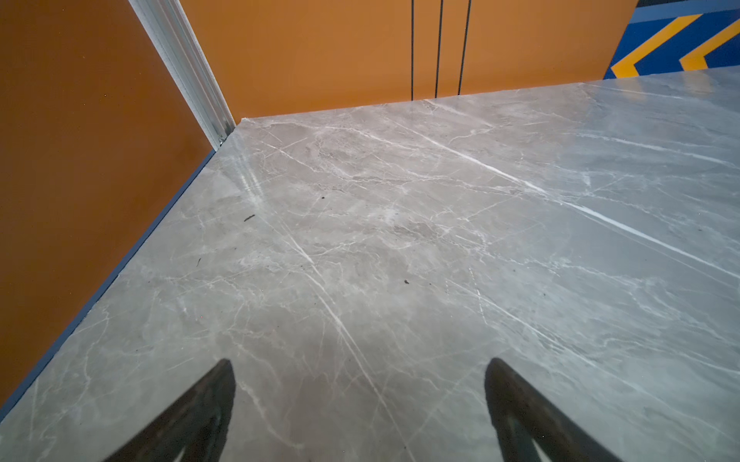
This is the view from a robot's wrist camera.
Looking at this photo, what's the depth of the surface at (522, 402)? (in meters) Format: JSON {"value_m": 0.074}
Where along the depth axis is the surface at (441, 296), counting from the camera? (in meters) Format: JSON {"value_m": 0.184}
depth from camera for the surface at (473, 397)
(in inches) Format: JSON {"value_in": 5.6}
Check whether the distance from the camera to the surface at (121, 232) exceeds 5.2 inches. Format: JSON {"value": true}
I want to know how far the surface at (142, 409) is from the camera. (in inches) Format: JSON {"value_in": 6.4}
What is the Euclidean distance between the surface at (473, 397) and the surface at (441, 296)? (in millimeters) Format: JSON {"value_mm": 59}
